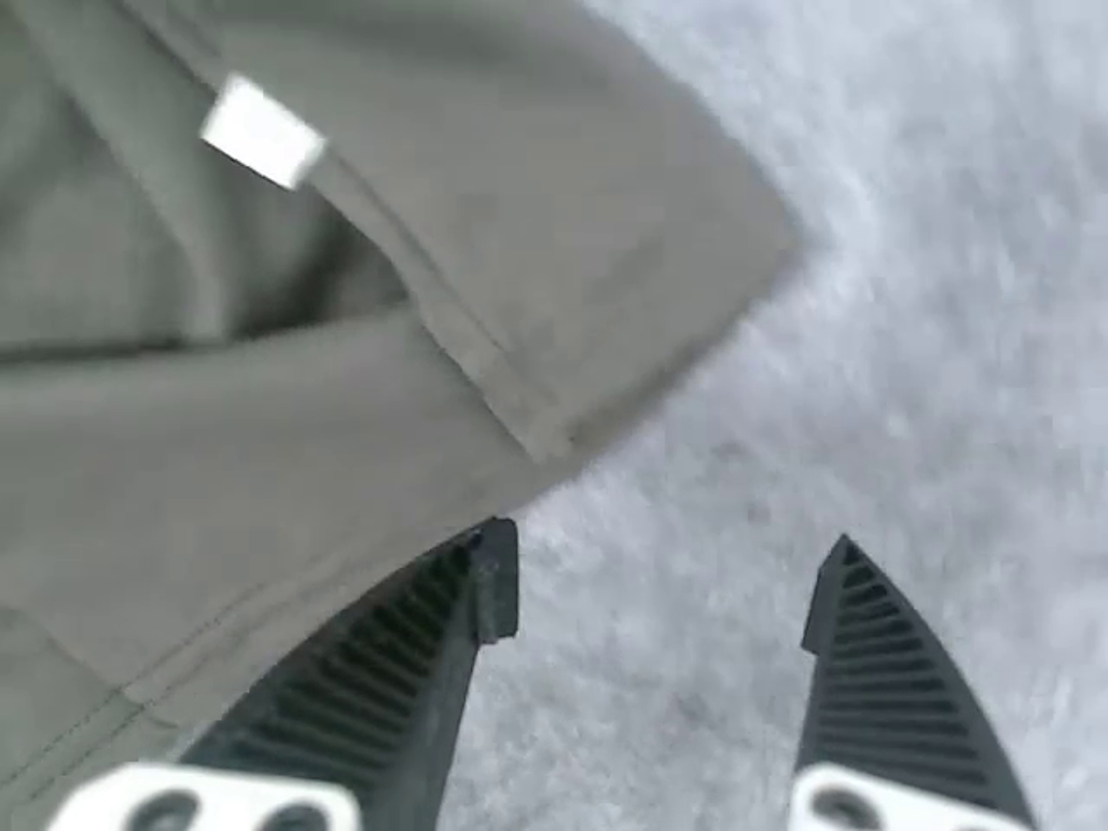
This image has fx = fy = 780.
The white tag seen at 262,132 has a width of 1.4 centimeters.
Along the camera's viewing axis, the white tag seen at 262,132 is 14.3 centimeters out.
